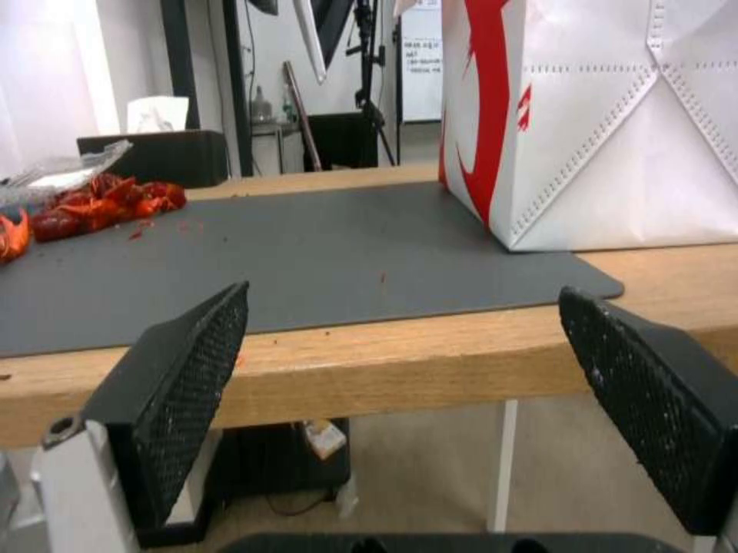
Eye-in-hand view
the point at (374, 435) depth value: 53 inches
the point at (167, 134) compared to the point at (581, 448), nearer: the point at (167, 134)
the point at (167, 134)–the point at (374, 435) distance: 40 inches
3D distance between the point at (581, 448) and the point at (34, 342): 56 inches
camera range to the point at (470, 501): 44 inches
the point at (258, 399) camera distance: 7 inches
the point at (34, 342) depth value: 8 inches
